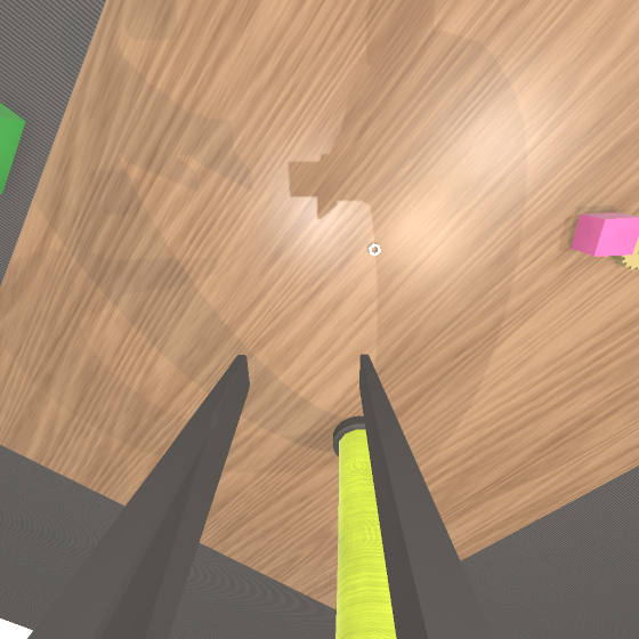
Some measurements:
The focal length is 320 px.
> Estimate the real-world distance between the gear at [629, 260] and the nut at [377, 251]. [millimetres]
286 millimetres.
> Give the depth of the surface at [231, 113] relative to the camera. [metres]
0.343 metres.
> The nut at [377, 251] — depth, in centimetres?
39.3 centimetres.
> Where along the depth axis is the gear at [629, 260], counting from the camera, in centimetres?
37.1 centimetres.
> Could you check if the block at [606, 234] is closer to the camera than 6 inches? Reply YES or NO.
NO.
